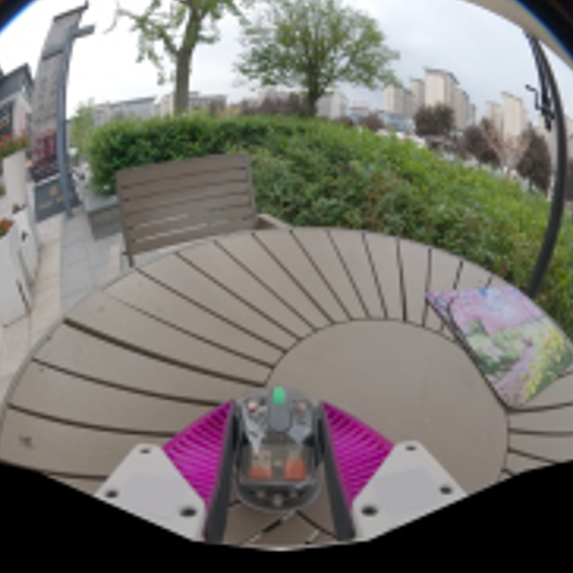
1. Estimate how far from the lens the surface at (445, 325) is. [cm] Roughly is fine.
The surface at (445, 325) sits about 31 centimeters away.
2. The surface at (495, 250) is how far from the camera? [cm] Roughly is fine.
Roughly 118 centimeters from the viewpoint.
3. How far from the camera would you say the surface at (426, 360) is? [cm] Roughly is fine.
About 26 centimeters from the camera.
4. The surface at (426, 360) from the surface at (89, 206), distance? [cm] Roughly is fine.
Around 329 centimeters.
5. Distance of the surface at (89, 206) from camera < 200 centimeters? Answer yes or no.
no
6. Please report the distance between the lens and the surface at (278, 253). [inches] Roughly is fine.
The surface at (278, 253) sits about 18 inches away.
